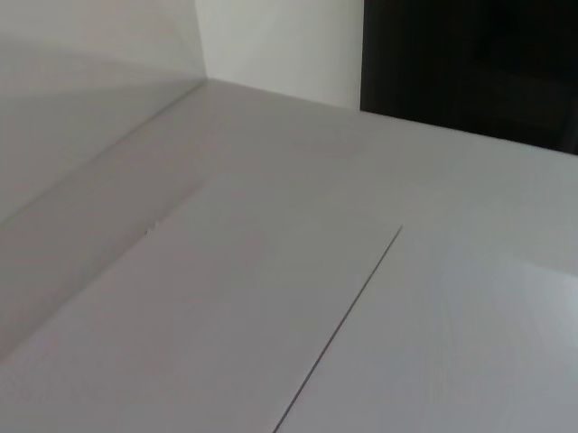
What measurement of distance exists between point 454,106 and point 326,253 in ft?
5.05

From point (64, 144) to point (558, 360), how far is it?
0.96m

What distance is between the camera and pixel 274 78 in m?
1.78

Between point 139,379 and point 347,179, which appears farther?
point 347,179

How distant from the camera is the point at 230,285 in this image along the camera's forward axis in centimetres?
85.4

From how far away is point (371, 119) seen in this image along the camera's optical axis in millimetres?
1272

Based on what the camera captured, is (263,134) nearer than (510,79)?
Yes

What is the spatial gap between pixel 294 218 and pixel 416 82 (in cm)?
146.6

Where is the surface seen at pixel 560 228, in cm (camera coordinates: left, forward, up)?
(-45.9, 91.9, -1.6)

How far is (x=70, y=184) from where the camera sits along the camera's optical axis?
1.12 metres

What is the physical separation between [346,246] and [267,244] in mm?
132

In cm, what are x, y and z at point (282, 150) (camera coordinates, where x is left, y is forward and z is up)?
(0.2, 118.4, 14.8)

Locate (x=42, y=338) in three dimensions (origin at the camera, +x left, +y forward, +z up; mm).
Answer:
(343, 795, -172)

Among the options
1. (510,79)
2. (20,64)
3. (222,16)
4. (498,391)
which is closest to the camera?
(498,391)

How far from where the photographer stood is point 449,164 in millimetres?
1098

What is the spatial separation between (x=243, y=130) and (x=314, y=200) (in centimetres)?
33.5

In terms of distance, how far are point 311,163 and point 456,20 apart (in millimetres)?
1197

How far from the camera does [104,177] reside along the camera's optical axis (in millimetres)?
1139

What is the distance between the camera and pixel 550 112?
2014 mm

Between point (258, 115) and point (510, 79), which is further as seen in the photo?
point (510, 79)

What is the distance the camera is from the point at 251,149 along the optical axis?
47.09 inches

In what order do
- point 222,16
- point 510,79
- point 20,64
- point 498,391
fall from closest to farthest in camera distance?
point 498,391 → point 20,64 → point 222,16 → point 510,79

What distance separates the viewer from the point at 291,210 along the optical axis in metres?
1.00
